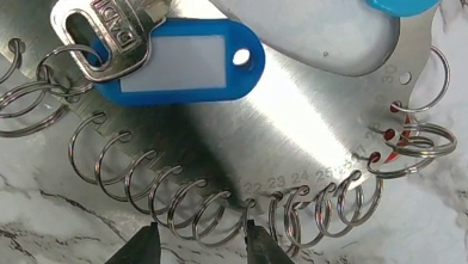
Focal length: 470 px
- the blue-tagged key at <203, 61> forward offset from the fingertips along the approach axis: 2.7cm
